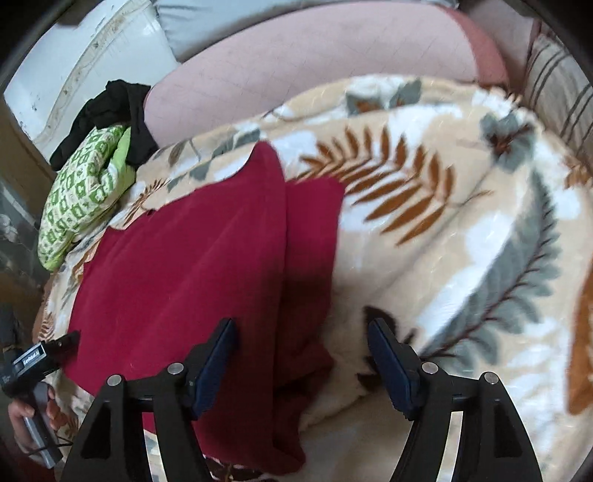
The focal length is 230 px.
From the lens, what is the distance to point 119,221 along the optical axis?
347 millimetres

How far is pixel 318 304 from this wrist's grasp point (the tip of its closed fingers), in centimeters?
1.7

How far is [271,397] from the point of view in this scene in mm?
99

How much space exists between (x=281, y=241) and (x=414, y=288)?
0.085 metres

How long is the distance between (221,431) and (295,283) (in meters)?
0.094

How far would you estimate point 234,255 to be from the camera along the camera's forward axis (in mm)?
139

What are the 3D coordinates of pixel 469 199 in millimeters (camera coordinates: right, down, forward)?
(128, -48, 131)

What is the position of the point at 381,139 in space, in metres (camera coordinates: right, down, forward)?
(0.084, -0.125, 0.196)

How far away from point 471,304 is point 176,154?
46.4 cm

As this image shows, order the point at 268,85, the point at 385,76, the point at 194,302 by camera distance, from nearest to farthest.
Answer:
1. the point at 194,302
2. the point at 385,76
3. the point at 268,85

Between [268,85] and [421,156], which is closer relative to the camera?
[421,156]

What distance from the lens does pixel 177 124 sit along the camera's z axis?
0.321 meters

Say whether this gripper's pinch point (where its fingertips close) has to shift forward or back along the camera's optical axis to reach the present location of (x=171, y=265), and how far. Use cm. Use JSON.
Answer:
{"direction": "forward", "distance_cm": 2.7}

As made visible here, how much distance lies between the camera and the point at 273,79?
261mm

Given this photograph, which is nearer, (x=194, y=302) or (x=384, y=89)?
(x=194, y=302)

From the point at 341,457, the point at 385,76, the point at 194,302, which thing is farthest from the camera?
the point at 385,76

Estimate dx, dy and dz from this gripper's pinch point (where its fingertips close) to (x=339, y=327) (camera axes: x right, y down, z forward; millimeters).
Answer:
(23, 2, 0)

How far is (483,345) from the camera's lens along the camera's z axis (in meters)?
0.093

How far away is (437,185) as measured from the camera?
6.06 inches

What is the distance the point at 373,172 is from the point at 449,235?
0.094 m

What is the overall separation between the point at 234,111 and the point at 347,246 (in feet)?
1.000

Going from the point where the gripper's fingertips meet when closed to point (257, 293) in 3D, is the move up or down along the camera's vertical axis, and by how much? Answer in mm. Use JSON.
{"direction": "up", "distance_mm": 20}

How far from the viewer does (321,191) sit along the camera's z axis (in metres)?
0.173

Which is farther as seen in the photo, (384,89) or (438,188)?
(384,89)

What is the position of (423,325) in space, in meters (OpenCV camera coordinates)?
(0.067, 0.034, 0.107)

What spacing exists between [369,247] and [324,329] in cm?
6.4

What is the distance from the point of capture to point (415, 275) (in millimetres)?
122
